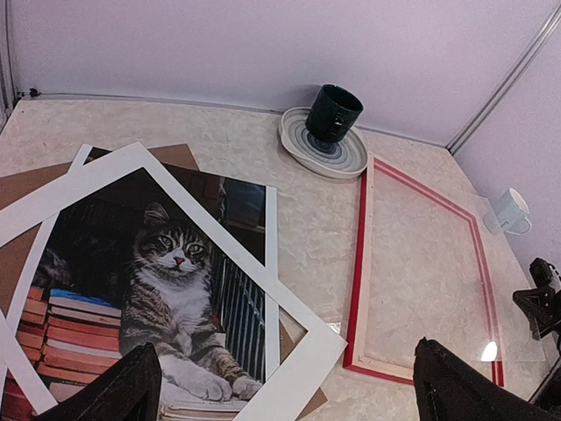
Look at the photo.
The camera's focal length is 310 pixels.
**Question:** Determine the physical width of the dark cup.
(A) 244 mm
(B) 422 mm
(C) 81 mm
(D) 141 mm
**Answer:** C

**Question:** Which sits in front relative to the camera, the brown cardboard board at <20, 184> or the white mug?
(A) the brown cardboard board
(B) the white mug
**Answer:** A

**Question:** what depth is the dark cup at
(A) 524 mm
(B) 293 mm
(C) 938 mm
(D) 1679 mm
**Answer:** A

